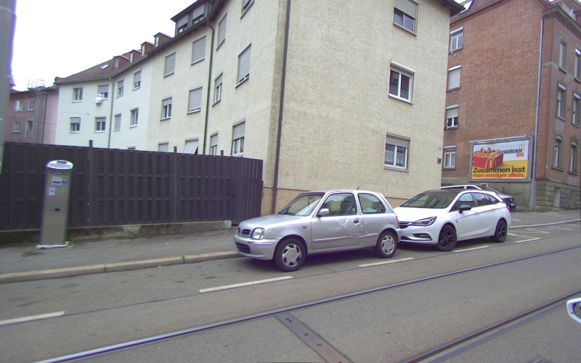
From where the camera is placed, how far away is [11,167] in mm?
6279

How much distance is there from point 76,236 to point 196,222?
2680 mm

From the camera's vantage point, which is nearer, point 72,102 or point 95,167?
point 95,167

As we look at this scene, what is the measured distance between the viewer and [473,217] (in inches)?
308

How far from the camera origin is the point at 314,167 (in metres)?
10.1

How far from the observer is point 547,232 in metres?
9.84

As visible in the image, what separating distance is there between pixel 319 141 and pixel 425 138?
5.73m

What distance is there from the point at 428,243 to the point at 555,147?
1976 cm

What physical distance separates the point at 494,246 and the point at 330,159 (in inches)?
209

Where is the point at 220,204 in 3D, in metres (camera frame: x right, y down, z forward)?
(-2.09, 0.58, 8.62)

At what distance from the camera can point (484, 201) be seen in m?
8.36

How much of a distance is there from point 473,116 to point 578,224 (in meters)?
12.7

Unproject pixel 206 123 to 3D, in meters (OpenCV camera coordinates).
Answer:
(-4.52, -3.06, 15.65)

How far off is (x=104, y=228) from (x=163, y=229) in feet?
4.24

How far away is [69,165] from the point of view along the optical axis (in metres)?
6.64

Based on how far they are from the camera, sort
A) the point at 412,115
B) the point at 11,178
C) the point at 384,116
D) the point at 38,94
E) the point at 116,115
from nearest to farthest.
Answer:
1. the point at 11,178
2. the point at 384,116
3. the point at 412,115
4. the point at 116,115
5. the point at 38,94

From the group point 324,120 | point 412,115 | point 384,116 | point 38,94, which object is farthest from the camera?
point 38,94

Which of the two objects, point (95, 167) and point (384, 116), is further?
point (384, 116)

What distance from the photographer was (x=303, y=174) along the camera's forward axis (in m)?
9.86

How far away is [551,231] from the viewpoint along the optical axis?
1004 centimetres

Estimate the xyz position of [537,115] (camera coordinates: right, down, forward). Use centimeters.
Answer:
(1605, -431, 1951)

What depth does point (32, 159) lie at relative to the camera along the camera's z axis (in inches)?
254

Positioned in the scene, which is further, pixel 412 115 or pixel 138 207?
pixel 412 115
